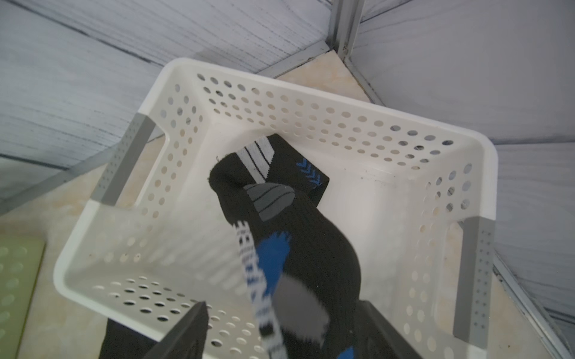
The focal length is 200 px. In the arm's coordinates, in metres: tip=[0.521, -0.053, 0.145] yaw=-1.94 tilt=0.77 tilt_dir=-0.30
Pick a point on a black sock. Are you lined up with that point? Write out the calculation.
Black sock: at (299, 236)
Where the gripper would land, going straight down: (288, 292)
Error right in the picture ≈ 0.007 m
Error up in the picture ≈ 0.036 m
Picture right, in the arm's axes = (cos(yaw), sin(yaw)) = (cos(-1.94), sin(-1.94)) = (-0.361, -0.933)
Picture up, in the arm's axes = (-sin(yaw), cos(yaw)) = (0.933, -0.361)
Move = error right × picture right + error up × picture up = 0.007 × (-0.361, -0.933) + 0.036 × (0.933, -0.361) = (0.031, -0.020) m
New position = tip + move = (0.521, -0.053) + (0.031, -0.020) = (0.552, -0.073) m
Distance to move = √(0.031² + (-0.020)²) = 0.037 m
Lined up (within 0.02 m)? 0.037 ≥ 0.02, so no
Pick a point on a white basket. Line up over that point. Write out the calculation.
White basket: at (311, 93)
Where the gripper would land, going straight down: (288, 292)
Error right in the picture ≈ 0.020 m
Error up in the picture ≈ 0.149 m
Picture right, in the arm's axes = (cos(yaw), sin(yaw)) = (cos(-1.94), sin(-1.94)) = (-0.361, -0.933)
Picture up, in the arm's axes = (-sin(yaw), cos(yaw)) = (0.933, -0.361)
Move = error right × picture right + error up × picture up = 0.020 × (-0.361, -0.933) + 0.149 × (0.933, -0.361) = (0.132, -0.072) m
New position = tip + move = (0.521, -0.053) + (0.132, -0.072) = (0.653, -0.125) m
Distance to move = √(0.132² + (-0.072)²) = 0.150 m
Lined up before the move (within 0.02 m)? 0.150 ≥ 0.02, so no
